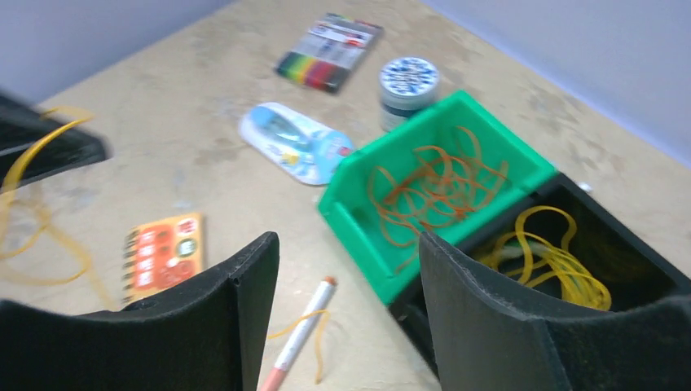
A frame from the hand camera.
from the fingertips, is the small jar at (x=409, y=76) under 62 cm away
Yes.

